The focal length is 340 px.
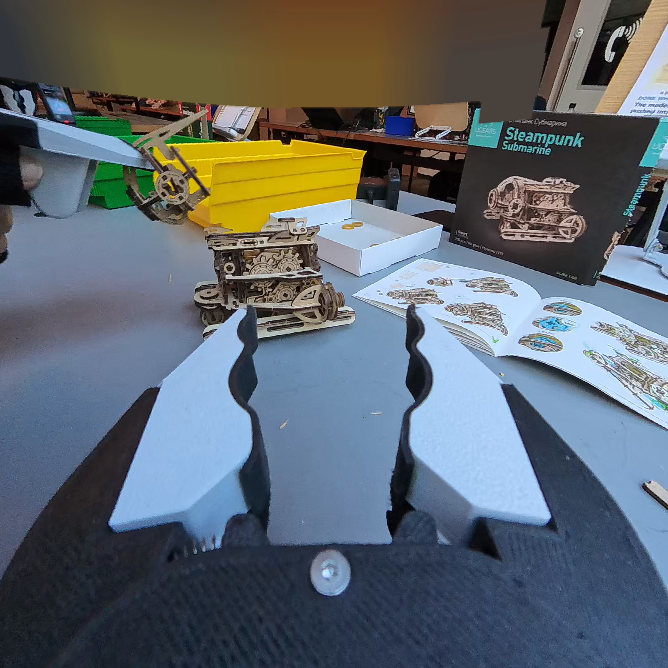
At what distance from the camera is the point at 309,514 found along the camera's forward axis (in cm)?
17.2

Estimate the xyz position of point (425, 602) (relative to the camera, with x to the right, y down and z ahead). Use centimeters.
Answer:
(1.3, 3.7, 4.7)

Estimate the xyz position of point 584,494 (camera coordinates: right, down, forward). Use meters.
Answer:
(0.047, 0.030, 0.064)

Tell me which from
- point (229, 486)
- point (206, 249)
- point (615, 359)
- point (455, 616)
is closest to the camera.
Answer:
point (455, 616)

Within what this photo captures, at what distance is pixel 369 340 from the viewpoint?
0.300 meters

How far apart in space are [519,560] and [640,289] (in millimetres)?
501

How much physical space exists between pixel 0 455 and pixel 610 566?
0.894ft

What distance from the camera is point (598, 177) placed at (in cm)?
35.8

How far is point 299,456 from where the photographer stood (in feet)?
0.657

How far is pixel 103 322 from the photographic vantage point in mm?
310

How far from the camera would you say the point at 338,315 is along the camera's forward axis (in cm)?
30.3

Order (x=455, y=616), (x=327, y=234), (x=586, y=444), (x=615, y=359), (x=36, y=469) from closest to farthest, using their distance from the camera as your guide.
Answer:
(x=455, y=616) < (x=36, y=469) < (x=586, y=444) < (x=615, y=359) < (x=327, y=234)

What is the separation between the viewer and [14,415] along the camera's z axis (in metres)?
0.218

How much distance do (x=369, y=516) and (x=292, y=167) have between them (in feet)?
1.594

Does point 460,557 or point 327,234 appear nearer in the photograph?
point 460,557

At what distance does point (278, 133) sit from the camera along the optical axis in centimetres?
295.2

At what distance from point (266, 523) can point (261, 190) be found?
0.449 meters

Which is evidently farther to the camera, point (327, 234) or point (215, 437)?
point (327, 234)

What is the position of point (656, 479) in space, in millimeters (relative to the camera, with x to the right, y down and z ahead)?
(184, 82, 195)

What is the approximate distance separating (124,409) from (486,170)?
0.477 meters

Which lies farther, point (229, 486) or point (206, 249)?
point (206, 249)

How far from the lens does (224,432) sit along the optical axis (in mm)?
77
